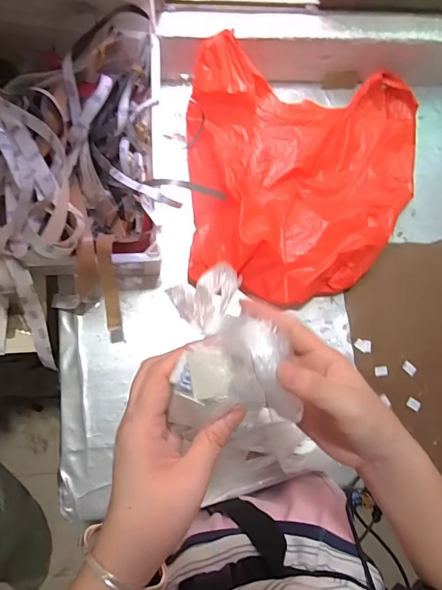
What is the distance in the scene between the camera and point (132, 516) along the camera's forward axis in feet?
0.762

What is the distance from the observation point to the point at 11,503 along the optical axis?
1.154m

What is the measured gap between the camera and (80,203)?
617 mm

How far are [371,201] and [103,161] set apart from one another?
1.567 feet

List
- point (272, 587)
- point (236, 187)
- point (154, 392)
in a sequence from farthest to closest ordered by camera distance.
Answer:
point (236, 187), point (272, 587), point (154, 392)

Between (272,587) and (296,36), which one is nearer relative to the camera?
(272,587)

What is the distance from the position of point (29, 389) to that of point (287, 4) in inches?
52.07

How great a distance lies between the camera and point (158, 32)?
2.280 ft

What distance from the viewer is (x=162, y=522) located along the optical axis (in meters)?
0.235

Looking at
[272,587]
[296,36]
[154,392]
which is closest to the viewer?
[154,392]

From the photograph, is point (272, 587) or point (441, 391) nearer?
point (272, 587)

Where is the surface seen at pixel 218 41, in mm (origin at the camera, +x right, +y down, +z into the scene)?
(-4, -412, 668)

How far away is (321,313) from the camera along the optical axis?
0.754 metres

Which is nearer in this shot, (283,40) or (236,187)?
(236,187)

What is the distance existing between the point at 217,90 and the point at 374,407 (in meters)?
0.598

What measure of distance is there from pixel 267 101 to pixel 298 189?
17.0 cm

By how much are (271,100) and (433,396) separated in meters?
0.642

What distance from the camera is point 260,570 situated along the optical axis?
0.362 meters

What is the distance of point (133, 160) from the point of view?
26.98 inches

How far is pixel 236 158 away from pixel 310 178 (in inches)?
6.47

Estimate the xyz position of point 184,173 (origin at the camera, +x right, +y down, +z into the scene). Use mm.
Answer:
(-68, -231, 776)

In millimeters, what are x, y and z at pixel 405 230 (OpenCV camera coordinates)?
(372, -130, 803)

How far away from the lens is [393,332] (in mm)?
742
